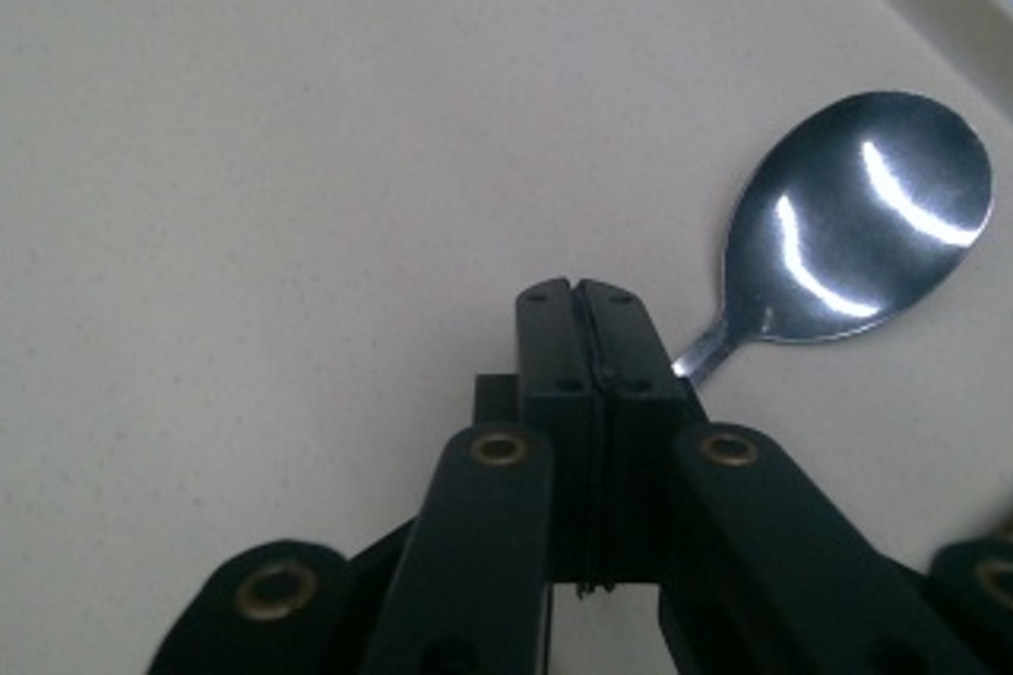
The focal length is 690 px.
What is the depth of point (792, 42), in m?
0.144
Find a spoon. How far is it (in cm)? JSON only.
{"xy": [862, 207], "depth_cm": 12.0}
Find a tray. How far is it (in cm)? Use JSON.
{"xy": [239, 141], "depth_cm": 12.5}
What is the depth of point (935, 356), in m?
0.118
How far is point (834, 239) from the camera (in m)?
0.120
